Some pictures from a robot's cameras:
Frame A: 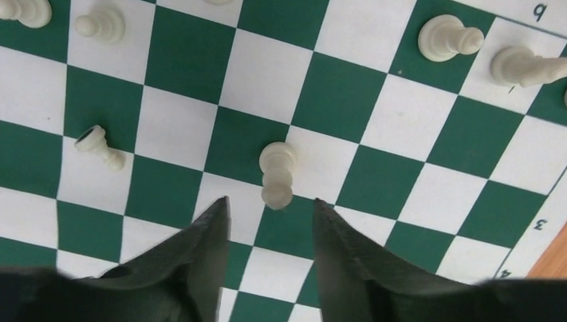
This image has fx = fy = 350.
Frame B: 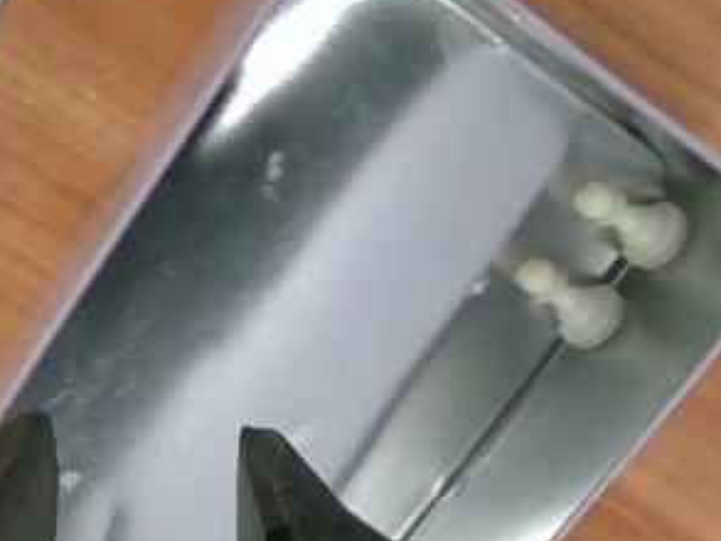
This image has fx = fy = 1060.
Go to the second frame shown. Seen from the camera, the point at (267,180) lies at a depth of 0.24 metres.
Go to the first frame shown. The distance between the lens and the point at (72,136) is 0.17 metres.
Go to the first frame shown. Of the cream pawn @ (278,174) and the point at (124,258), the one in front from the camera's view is the cream pawn @ (278,174).
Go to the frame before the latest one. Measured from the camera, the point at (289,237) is 0.20 metres away.
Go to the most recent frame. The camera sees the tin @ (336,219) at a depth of 0.25 metres.
